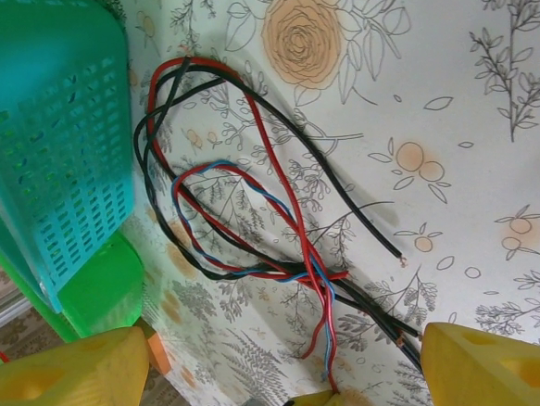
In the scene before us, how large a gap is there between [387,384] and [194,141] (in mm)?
204

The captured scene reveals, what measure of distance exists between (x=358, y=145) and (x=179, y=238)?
0.22 metres

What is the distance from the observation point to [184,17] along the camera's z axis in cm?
18.4

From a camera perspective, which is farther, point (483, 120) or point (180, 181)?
point (180, 181)

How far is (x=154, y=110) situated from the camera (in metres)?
0.23

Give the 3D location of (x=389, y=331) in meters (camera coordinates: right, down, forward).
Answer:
(0.066, 0.070, 0.196)

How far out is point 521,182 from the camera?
120 mm

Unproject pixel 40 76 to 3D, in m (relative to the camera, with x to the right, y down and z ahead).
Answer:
(-0.109, -0.060, 0.174)

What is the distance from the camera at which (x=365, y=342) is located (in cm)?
22.8

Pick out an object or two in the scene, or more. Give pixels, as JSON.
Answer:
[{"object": "cables", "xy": [259, 223]}]

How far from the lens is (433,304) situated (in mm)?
174

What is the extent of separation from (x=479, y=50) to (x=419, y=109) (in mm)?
27

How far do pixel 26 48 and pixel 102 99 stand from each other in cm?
5.8

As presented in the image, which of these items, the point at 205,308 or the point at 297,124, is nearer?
the point at 297,124

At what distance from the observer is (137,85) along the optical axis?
0.24 metres

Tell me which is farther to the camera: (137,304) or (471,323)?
(137,304)

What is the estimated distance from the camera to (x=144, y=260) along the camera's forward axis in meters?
0.42

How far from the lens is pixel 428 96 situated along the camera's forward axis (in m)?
0.13
